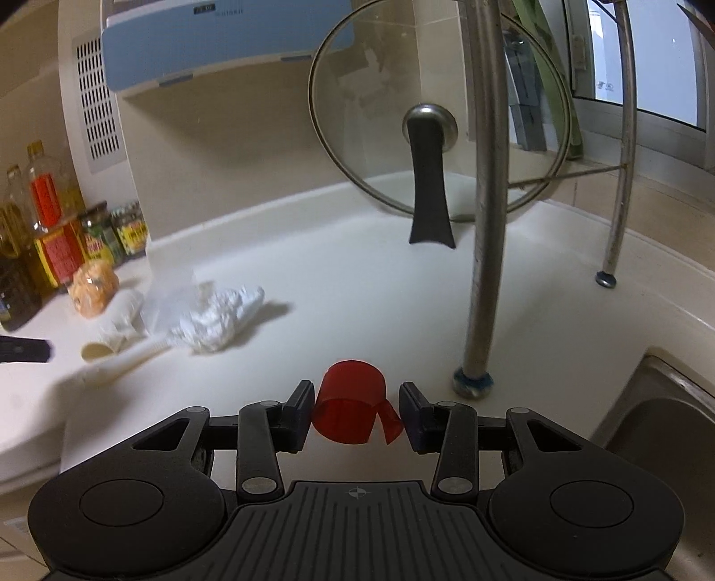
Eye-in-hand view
Give me the range from the camera to the spot at pixel (x=246, y=119). Give it in meters.
Answer:
0.377 meters
Give me the range from the camera to the spot at pixel (x=589, y=266). Give it in meters.
Answer:
0.331 meters
Give me the range from the camera to the spot at pixel (x=336, y=299). Give it in meters.
Answer:
0.328 meters
Give me the range from the camera to the spot at pixel (x=382, y=516). Give it in meters.
Answer:
0.049 meters
Give me the range from the camera to the spot at pixel (x=263, y=322). Give it in meters.
Answer:
0.307 meters
Give me the range from the camera to the spot at pixel (x=555, y=185). Give it in meters.
Answer:
0.357 meters
